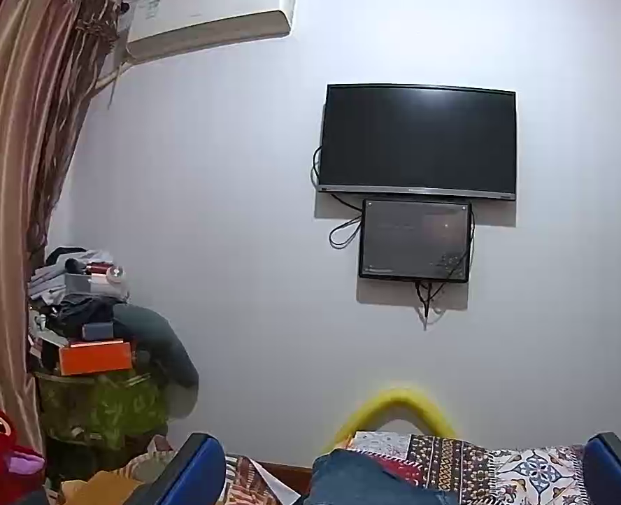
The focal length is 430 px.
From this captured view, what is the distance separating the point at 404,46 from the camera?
1.59 metres

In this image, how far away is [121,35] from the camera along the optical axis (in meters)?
1.92

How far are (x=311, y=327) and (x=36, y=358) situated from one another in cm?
110.9

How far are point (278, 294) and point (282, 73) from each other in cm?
91.5

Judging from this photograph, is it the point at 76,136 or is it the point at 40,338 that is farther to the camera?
the point at 76,136

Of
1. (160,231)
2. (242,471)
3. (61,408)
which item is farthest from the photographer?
(160,231)

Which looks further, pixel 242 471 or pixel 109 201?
pixel 109 201

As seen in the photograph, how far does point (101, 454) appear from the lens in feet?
4.51

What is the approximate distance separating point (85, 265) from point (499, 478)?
5.376ft

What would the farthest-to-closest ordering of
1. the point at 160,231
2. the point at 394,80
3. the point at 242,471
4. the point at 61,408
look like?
the point at 160,231, the point at 394,80, the point at 61,408, the point at 242,471

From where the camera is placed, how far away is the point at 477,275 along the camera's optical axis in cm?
147.9

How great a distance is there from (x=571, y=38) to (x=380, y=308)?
141.0cm

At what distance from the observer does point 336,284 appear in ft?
5.27

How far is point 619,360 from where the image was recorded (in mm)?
1318

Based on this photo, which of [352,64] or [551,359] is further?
[352,64]

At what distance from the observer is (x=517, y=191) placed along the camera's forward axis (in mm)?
1457

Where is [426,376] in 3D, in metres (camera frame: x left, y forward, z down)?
(-0.428, 1.509, 0.461)

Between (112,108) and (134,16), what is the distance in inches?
18.32

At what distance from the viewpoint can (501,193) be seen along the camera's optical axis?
141.3 cm

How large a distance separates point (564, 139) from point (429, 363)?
3.357 ft

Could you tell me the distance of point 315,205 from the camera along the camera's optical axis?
1.64 metres

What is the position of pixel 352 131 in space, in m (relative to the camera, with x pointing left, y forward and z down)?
(-0.142, 1.551, -0.449)

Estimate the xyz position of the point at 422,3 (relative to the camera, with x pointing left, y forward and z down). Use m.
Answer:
(-0.408, 1.583, -1.089)
